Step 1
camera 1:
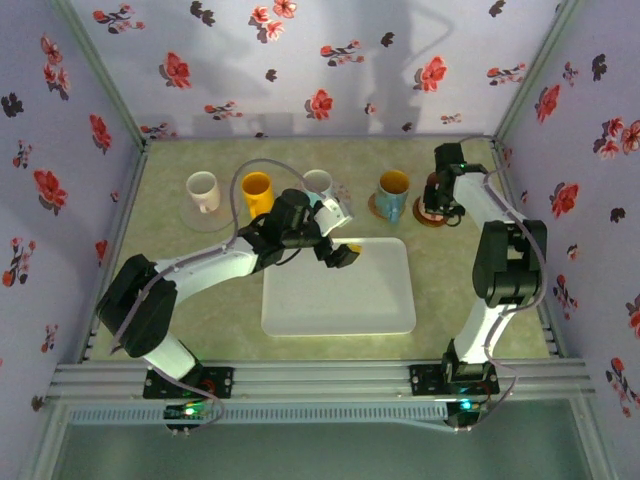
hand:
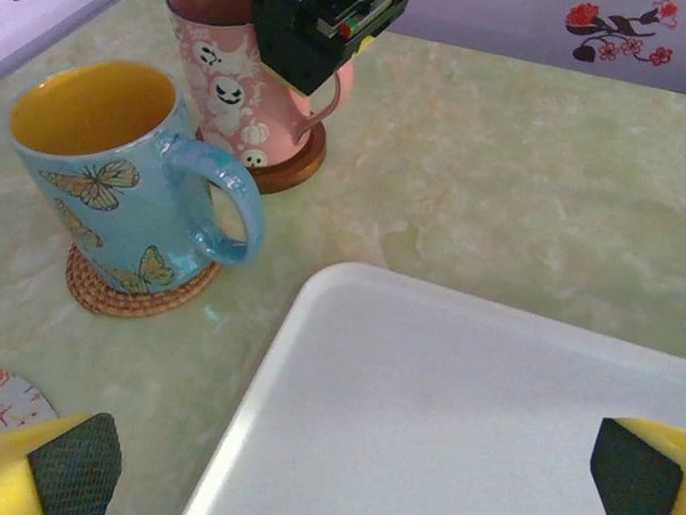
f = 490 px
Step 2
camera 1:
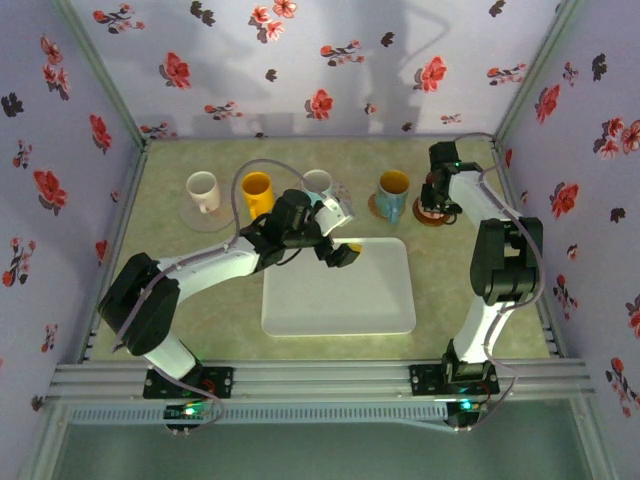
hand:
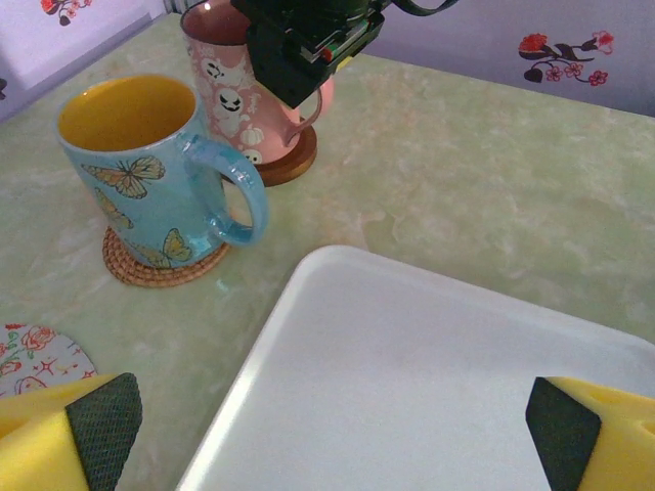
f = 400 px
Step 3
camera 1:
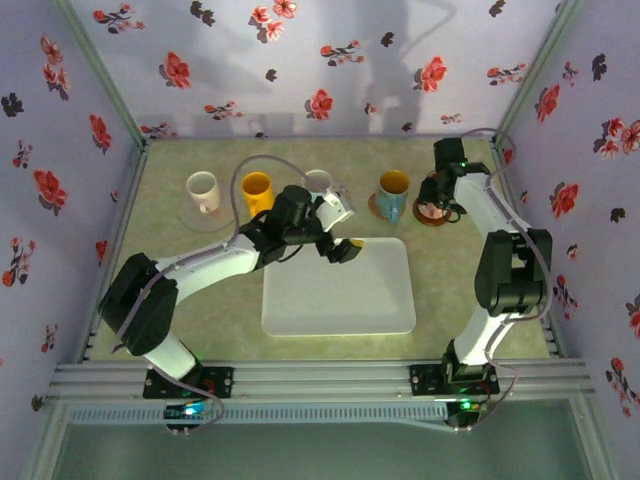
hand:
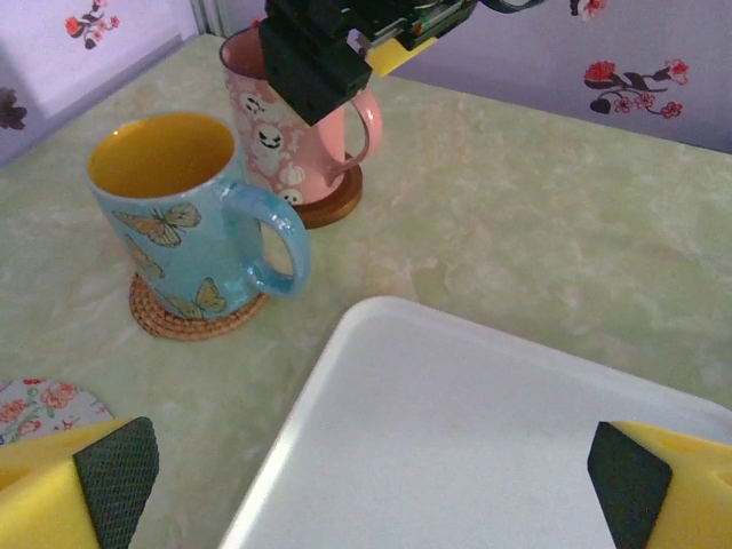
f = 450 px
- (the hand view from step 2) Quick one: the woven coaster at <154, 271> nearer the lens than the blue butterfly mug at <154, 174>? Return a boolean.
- False
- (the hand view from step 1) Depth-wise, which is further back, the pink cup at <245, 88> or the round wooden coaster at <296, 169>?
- The round wooden coaster
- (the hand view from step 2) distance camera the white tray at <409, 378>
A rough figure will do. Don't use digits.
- Two hundred sixty-three millimetres
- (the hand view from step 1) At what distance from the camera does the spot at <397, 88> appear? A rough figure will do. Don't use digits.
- Four hundred sixty-seven millimetres
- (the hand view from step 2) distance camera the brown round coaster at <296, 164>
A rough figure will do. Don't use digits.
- Three hundred seventy-six millimetres
